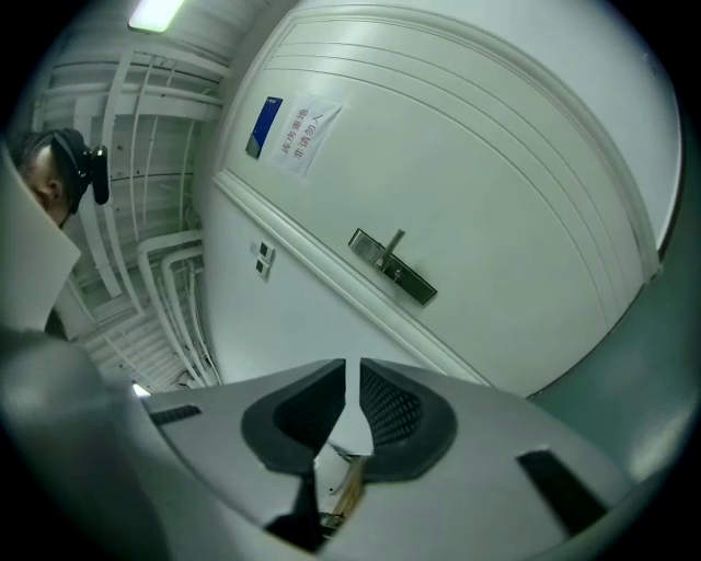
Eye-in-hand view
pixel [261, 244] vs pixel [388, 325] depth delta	13.2cm
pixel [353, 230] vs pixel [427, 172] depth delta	14.5cm
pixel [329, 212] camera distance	54.3cm
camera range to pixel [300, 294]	72.8cm
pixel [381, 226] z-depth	49.5cm
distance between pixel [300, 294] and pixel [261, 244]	30.3cm
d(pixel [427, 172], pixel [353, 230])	28.5cm
